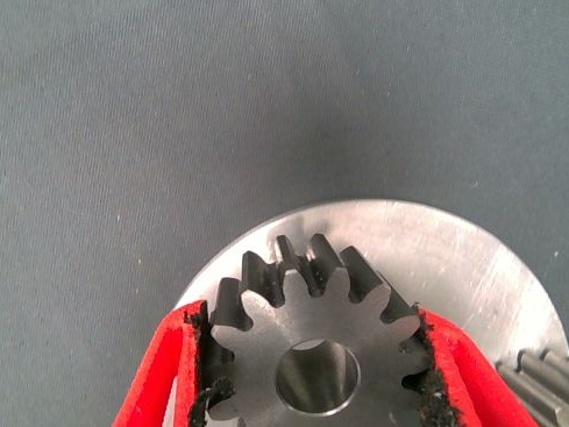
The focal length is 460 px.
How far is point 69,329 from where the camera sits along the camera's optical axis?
14.0 centimetres

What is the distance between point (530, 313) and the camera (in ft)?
0.501

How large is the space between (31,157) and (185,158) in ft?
0.150

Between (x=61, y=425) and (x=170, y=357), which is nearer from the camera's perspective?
(x=170, y=357)

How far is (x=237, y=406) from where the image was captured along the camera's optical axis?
8.2 cm

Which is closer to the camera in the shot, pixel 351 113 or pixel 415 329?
pixel 415 329

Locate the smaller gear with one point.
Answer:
(314, 376)

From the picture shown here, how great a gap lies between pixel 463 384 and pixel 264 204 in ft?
0.275

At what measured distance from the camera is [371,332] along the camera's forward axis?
3.18 inches

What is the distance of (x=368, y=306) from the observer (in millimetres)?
80

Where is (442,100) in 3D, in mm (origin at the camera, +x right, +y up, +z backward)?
(51, 36, -147)

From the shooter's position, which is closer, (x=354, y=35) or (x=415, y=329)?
(x=415, y=329)

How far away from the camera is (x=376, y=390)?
83 mm

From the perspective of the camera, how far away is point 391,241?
0.472ft

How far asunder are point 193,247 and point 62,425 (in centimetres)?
7.2

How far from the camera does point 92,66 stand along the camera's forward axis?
13.2cm

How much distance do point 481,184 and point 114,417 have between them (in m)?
0.142

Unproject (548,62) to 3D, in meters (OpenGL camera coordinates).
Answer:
(0.086, 0.049, -0.151)
